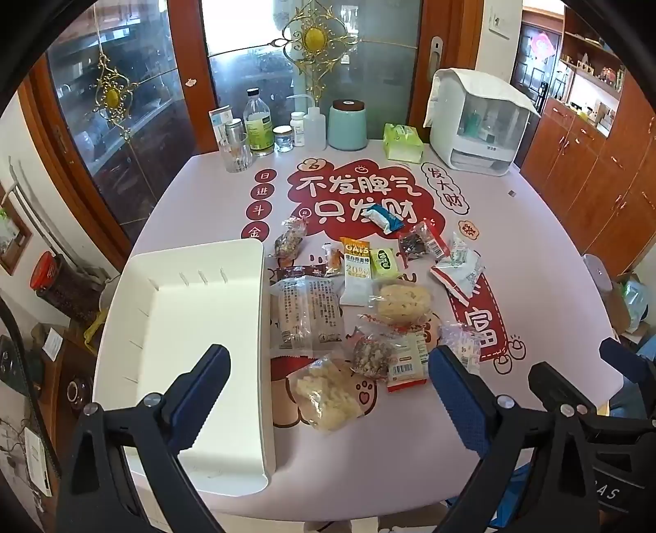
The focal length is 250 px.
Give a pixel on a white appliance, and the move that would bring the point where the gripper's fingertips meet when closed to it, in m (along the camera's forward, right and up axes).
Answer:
[479, 122], offset (0.356, 0.411, 0.451)

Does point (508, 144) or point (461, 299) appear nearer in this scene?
point (461, 299)

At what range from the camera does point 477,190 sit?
559 millimetres

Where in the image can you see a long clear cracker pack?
(308, 315)

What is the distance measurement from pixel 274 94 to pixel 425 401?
0.810 metres

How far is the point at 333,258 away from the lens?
401mm

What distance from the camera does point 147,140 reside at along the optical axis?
4.058ft

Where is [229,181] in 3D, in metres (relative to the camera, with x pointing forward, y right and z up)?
(0.574, -0.245, 0.247)

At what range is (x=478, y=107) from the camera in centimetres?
44.9

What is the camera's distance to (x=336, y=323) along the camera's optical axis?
0.319 meters

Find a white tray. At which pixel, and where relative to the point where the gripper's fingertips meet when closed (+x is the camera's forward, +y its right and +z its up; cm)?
(184, 328), offset (21.8, -22.4, -4.4)

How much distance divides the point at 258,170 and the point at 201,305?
0.393 m

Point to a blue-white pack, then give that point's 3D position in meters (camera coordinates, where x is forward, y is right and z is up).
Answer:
[383, 219], at (0.444, 0.104, 0.108)

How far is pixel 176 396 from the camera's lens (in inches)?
2.70

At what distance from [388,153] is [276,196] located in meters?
0.331

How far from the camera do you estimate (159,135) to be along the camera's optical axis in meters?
1.364

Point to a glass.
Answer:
[237, 153]

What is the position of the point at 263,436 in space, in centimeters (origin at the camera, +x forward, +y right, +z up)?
(19.9, -6.0, -14.9)

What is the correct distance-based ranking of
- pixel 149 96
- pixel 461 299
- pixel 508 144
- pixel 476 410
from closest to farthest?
pixel 476 410 < pixel 461 299 < pixel 508 144 < pixel 149 96

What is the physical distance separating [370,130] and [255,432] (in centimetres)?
84.2

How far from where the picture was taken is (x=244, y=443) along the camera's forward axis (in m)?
0.258

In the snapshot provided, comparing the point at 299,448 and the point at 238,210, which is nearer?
the point at 299,448

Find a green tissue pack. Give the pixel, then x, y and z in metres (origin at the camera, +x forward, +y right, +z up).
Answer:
(403, 142), at (0.575, 0.203, 0.357)
